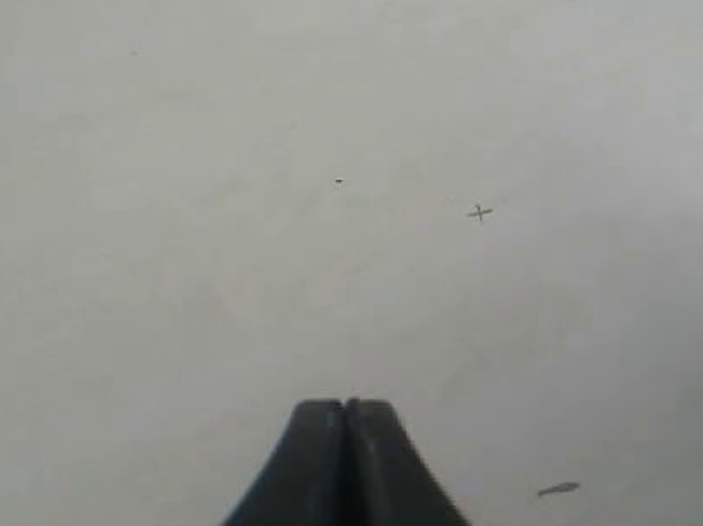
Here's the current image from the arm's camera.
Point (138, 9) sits 38 centimetres from the camera.
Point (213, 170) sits 33 centimetres from the camera.
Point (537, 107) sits 36 centimetres from the camera.
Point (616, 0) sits 40 centimetres from the camera.
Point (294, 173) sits 33 centimetres from the camera.
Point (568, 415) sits 29 centimetres from the camera.
